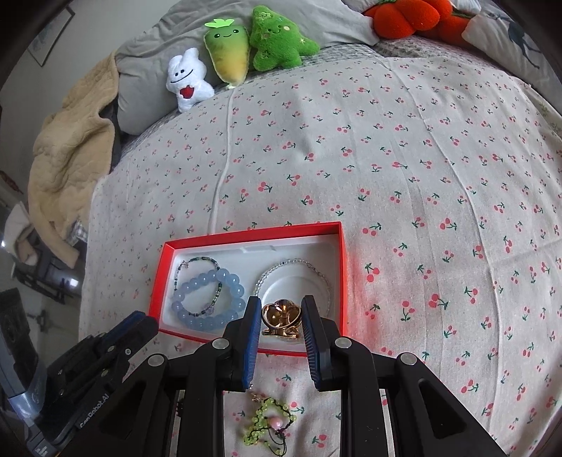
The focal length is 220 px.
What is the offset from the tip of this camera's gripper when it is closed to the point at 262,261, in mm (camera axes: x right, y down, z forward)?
(-17, -25, 51)

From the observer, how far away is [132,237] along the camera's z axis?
32.8 cm

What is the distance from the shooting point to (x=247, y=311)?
3.98 inches

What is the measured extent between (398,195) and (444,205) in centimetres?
5.1

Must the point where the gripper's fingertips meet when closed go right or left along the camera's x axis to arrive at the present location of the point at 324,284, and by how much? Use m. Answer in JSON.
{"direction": "right", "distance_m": 0.029}

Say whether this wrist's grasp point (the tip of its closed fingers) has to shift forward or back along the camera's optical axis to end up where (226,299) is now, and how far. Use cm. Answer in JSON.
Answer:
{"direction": "forward", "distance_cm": 4.7}

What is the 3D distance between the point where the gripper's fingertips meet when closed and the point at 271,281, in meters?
0.044

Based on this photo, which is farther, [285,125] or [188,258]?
[285,125]

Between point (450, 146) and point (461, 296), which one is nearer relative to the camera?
point (461, 296)

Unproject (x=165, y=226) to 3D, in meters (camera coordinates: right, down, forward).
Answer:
(-0.176, -0.032, 0.293)

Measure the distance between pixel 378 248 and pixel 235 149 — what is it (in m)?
0.250

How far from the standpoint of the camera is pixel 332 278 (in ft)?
0.494

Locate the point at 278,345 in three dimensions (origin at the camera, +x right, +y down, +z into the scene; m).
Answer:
(-0.002, 0.063, 0.129)

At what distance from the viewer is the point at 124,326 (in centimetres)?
13.4

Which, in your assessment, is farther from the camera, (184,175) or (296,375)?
(184,175)

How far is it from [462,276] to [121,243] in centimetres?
52.0

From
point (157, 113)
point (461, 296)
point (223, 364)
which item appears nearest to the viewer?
point (223, 364)

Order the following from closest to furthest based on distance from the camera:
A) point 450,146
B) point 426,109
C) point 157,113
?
point 450,146, point 426,109, point 157,113

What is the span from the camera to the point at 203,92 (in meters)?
0.420

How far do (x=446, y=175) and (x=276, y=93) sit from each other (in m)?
0.278

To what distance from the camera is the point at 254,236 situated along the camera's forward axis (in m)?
0.176

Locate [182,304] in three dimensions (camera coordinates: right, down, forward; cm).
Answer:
(-9.5, 5.4, 18.5)

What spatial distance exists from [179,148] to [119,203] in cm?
23.9

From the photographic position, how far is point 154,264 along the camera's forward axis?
0.273m

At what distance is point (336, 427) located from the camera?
0.422ft

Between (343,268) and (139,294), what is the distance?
0.282m

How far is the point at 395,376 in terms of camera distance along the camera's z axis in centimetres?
6.0
